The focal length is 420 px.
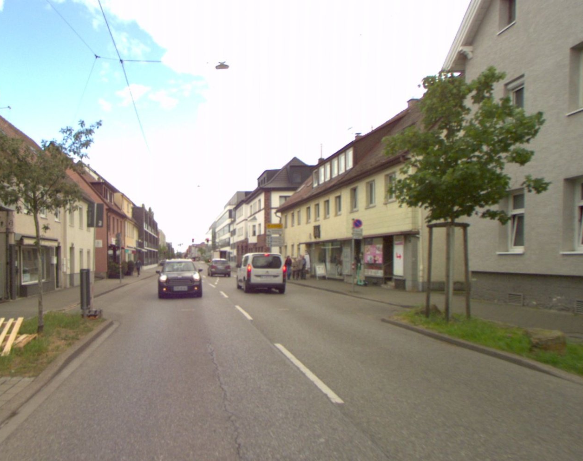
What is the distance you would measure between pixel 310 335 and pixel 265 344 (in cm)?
137

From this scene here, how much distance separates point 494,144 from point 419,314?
168 inches

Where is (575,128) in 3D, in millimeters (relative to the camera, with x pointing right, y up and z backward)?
(6372, 2330, -12406)

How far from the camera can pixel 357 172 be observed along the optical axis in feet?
81.1

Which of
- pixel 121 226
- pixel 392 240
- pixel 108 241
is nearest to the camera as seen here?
pixel 392 240

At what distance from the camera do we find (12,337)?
7154mm

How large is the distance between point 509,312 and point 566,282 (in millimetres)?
1440

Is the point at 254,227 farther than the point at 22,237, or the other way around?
the point at 254,227

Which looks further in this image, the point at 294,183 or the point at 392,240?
the point at 294,183

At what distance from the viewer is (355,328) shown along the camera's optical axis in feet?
33.9

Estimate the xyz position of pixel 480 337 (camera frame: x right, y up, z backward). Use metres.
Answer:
(3.10, -1.91, -8.36)

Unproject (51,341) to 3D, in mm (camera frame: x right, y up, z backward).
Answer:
(-4630, -2121, -7158)

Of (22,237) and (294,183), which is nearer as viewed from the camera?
(22,237)

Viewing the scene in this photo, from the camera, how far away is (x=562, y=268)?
1253 cm

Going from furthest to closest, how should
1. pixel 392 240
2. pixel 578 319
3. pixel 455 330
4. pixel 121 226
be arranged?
pixel 121 226, pixel 392 240, pixel 578 319, pixel 455 330

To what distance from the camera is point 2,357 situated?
18.0ft

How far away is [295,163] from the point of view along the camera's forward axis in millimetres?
52719

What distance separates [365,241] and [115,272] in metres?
18.9

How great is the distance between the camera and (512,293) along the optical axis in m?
14.3

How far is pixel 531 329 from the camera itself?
34.4 feet

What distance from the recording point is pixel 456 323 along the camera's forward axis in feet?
34.2

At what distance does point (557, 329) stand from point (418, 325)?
2.80 m

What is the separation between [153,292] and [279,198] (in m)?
30.8
